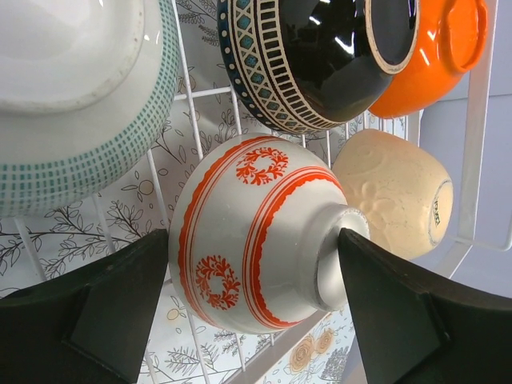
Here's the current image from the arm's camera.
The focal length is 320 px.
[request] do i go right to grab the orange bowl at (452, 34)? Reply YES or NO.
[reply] YES
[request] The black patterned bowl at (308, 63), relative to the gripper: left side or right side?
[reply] right
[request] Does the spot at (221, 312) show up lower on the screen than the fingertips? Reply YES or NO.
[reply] YES
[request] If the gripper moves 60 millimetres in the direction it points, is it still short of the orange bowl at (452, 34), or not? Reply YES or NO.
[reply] YES
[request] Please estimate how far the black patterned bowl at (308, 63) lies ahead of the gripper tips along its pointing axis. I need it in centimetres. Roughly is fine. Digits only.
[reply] 5
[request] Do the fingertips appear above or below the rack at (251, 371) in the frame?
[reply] above
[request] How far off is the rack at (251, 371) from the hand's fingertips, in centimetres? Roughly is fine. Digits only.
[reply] 10
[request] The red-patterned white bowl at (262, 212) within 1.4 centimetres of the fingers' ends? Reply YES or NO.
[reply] NO
